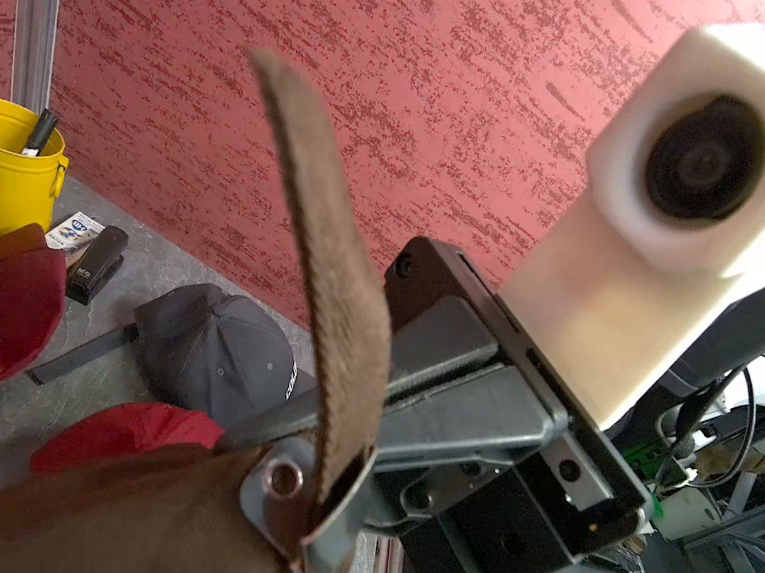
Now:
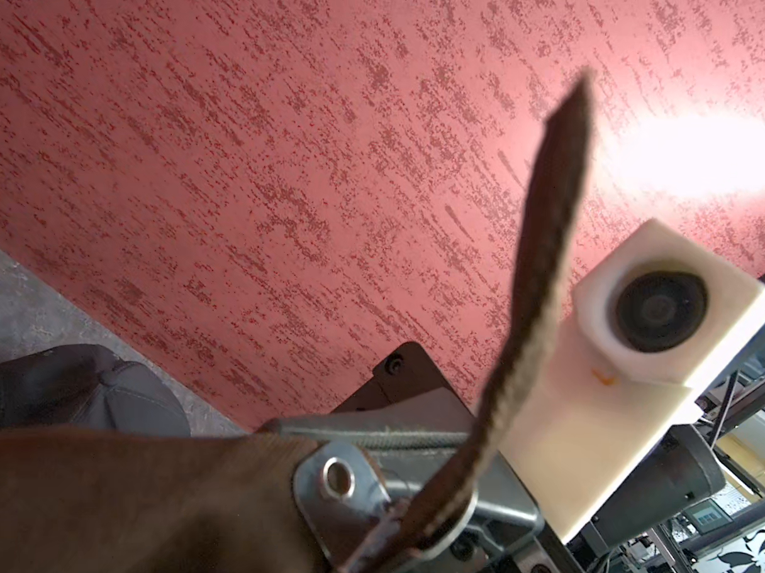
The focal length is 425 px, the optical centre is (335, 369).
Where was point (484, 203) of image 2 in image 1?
[596, 70]
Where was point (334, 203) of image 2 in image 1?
[417, 109]
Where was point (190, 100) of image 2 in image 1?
[264, 33]
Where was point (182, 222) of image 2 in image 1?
[271, 161]
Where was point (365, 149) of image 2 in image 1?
[447, 38]
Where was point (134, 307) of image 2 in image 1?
[240, 251]
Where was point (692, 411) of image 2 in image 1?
moved
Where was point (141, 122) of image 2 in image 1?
[224, 68]
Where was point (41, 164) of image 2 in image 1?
[149, 130]
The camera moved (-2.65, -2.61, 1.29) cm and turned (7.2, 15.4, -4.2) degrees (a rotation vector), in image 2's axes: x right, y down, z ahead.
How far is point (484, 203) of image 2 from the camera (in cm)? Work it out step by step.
Same point in image 1: (596, 70)
Lens distortion: small, but non-square pixels can throw off triangulation
Depth ≈ 58.1 cm
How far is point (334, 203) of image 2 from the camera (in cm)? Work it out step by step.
Same point in image 1: (417, 109)
Lens distortion: small, but non-square pixels can throw off triangulation
Depth ≈ 58.2 cm
